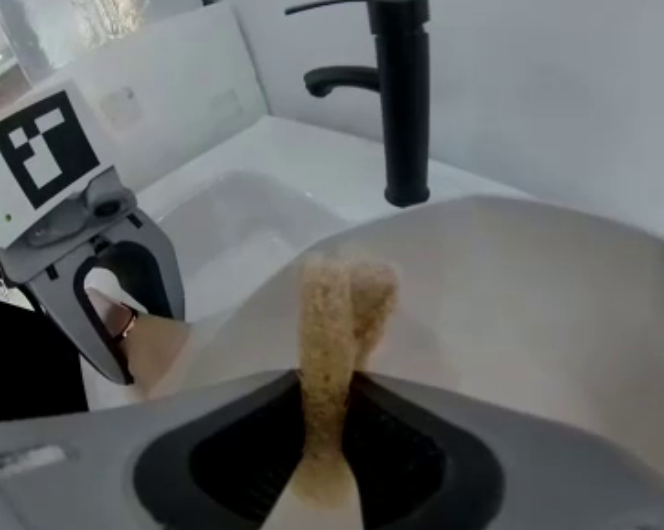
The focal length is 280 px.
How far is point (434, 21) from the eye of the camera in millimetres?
189

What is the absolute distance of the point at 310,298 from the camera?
105mm

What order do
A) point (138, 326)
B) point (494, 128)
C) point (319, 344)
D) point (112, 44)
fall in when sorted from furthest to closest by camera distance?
point (112, 44), point (494, 128), point (138, 326), point (319, 344)

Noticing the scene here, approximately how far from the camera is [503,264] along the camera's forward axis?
0.559 feet

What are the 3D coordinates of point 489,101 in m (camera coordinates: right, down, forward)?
(0.149, -0.149, 0.211)

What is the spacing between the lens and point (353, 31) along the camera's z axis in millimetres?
257

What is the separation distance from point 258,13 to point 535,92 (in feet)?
1.38

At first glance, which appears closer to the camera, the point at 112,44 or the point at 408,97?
the point at 408,97

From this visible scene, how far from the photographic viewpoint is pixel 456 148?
272 mm

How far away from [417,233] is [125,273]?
0.786 feet

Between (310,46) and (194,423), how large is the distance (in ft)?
1.41

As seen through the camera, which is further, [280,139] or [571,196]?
[280,139]

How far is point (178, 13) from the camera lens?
0.35 metres

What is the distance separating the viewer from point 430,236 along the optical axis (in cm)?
18.7

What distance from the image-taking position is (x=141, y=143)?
39.0cm

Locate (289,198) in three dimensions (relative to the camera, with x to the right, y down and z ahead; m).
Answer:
(-0.053, -0.083, 0.336)

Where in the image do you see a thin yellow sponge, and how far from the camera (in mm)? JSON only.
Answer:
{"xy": [332, 311], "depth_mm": 105}

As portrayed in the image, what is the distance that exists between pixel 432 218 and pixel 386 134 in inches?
3.56
